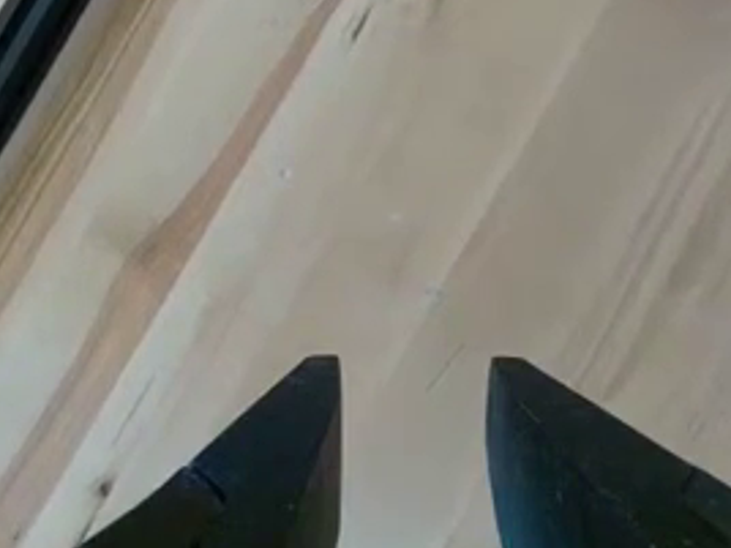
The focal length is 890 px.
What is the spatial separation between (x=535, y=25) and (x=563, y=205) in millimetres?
67

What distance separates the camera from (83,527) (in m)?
0.332

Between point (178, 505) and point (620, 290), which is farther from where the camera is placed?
point (620, 290)

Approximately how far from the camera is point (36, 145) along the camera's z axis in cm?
35.2

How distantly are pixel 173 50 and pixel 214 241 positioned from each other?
0.079 m

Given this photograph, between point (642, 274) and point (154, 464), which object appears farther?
point (154, 464)

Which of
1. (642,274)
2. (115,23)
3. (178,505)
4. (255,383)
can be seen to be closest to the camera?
(178,505)

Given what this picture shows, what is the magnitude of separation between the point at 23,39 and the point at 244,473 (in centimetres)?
31.7

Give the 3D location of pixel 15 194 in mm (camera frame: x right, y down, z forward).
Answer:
(-142, -32, 351)

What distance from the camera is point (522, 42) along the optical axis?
0.317 m

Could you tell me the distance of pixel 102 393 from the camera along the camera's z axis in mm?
336

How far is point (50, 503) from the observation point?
336 mm

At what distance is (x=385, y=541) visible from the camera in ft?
1.016

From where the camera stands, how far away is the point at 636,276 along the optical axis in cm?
30.1

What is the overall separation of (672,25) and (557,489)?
0.869 feet

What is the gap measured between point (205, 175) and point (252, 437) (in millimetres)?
265

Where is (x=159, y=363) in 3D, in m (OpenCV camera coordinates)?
(-0.078, 0.034, 0.332)

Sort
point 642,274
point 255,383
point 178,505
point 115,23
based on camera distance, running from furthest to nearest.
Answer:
point 115,23 > point 255,383 > point 642,274 > point 178,505

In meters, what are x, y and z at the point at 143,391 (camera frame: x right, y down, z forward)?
(-0.084, 0.044, 0.333)

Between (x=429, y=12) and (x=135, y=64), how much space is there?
0.388 feet

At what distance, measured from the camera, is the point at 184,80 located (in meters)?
0.342

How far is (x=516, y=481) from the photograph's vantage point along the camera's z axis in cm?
9.3
